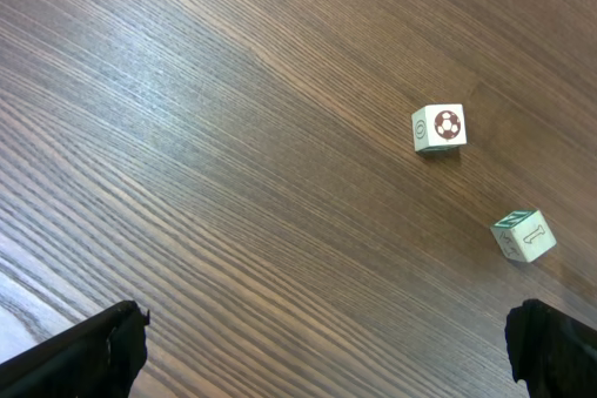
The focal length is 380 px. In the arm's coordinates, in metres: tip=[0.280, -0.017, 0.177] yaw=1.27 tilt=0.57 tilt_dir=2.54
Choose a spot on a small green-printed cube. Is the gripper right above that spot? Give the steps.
Small green-printed cube: at (523, 234)
Spot straight below the gripper: (283, 254)
Error right in the image: about 0.177 m
Error up in the image: about 0.016 m
Image right, in the arm's axes = (cos(yaw), sin(yaw)) = (cos(1.27), sin(1.27)) = (0.296, 0.955)
Image up, in the arm's axes = (-sin(yaw), cos(yaw)) = (-0.955, 0.296)
Move = error right * image right + error up * image up = 0.177 * (0.296, 0.955) + 0.016 * (-0.955, 0.296) = (0.037, 0.174) m
Goal = tip + move = (0.280, -0.017) + (0.037, 0.174) = (0.317, 0.157) m
Length of the move = sqrt(0.037^2 + 0.174^2) = 0.178 m
Lined up (within 0.02 m)? 0.178 >= 0.02, so no
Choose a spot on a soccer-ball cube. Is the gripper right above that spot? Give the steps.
Soccer-ball cube: at (440, 134)
Spot straight below the gripper: (283, 254)
Error right in the image: about 0.110 m
Error up in the image: about 0.088 m
Image right, in the arm's axes = (cos(yaw), sin(yaw)) = (cos(1.27), sin(1.27)) = (0.296, 0.955)
Image up, in the arm's axes = (-sin(yaw), cos(yaw)) = (-0.955, 0.296)
Move = error right * image right + error up * image up = 0.110 * (0.296, 0.955) + 0.088 * (-0.955, 0.296) = (-0.051, 0.131) m
Goal = tip + move = (0.280, -0.017) + (-0.051, 0.131) = (0.229, 0.114) m
Length of the move = sqrt((-0.051)^2 + 0.131^2) = 0.141 m
Lined up (within 0.02 m)? 0.141 >= 0.02, so no
